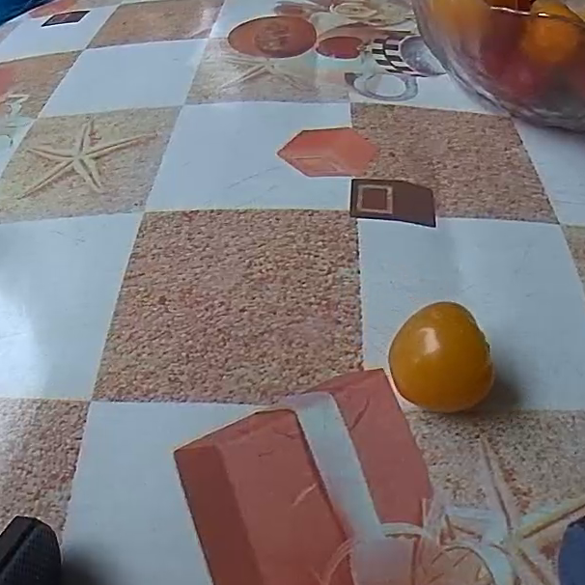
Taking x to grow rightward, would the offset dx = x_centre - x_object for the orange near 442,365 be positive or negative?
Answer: Negative.
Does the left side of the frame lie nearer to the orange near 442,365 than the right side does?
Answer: No.
